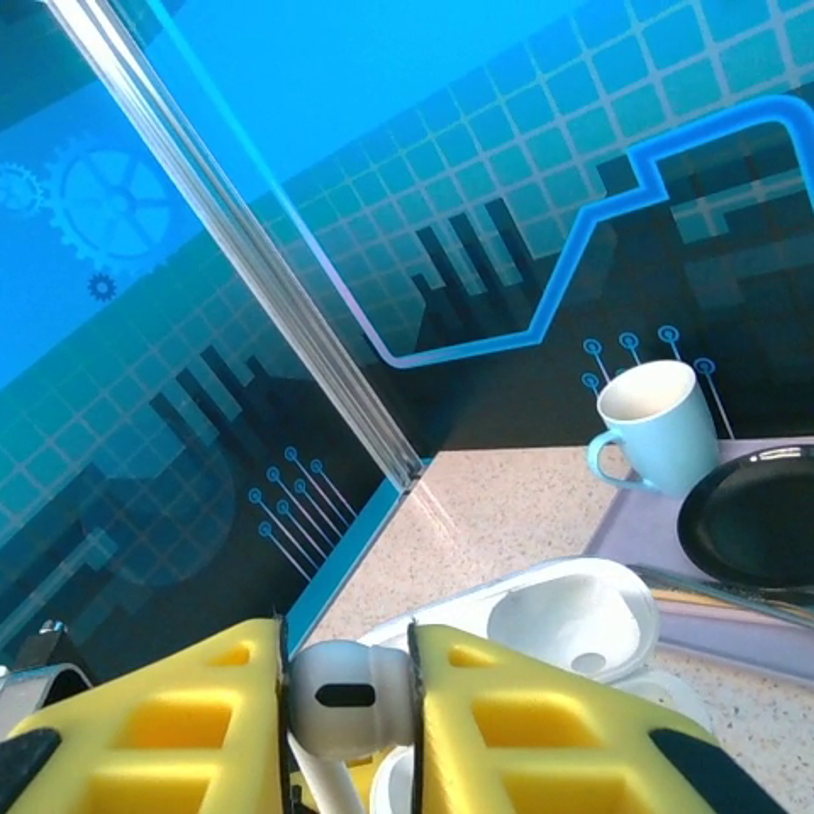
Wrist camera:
In the real world, how wide is the mug at (660,429)?
A) 56 millimeters
B) 102 millimeters
C) 183 millimeters
B)
Guess how far the open case lid at (568,619) is from the lens.
A) 548 millimeters
B) 53 millimeters
C) 251 millimeters
D) 115 millimeters
D)
